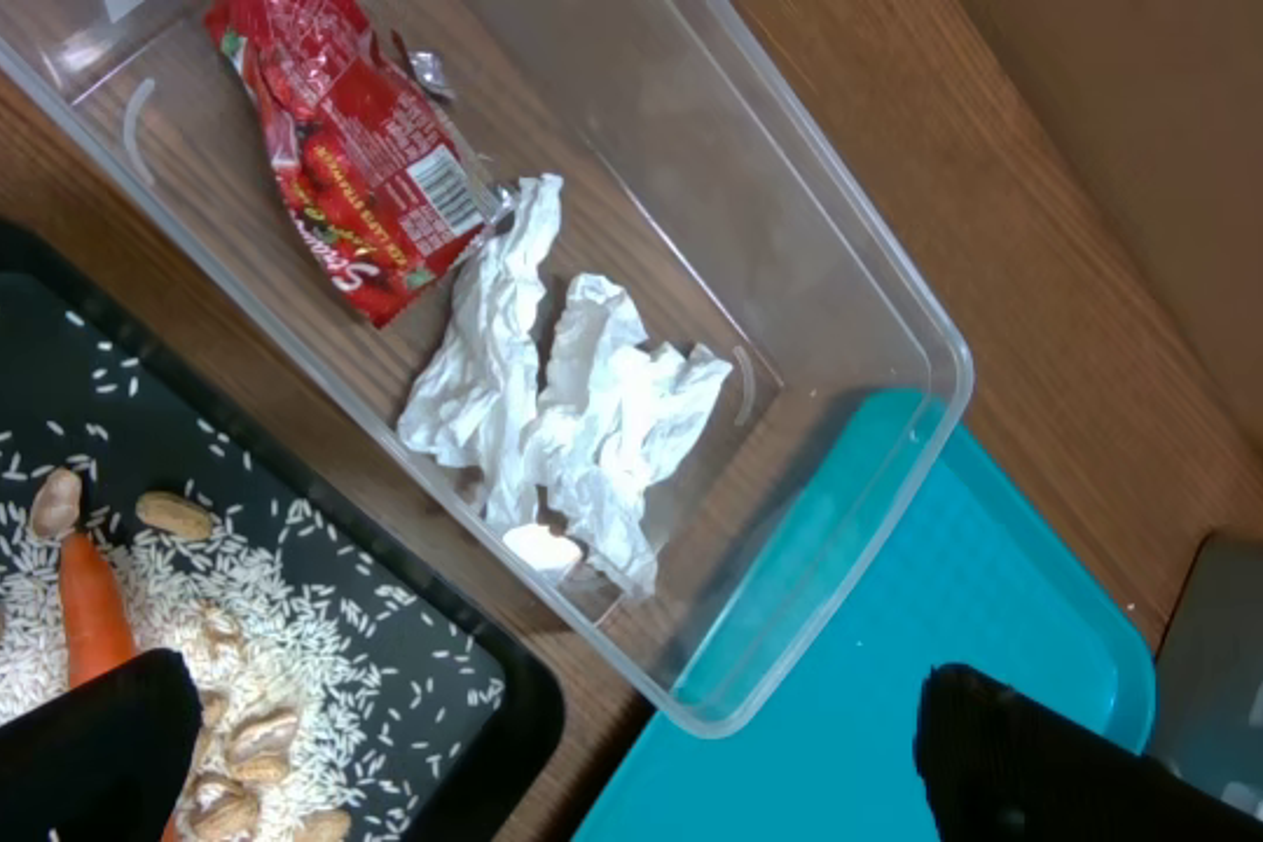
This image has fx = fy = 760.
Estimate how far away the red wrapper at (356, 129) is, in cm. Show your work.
Physical size ≈ 6.3 cm
Edges: (276, 177), (420, 91)
Size in pixels = sqrt((420 - 276)^2 + (177 - 91)^2) = 168 px
Depth = focal length * physical size / size in pixels = 760 * 6.3 / 168 = 28.5 cm
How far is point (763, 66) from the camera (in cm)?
25.9
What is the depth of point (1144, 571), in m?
0.493
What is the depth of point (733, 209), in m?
0.317
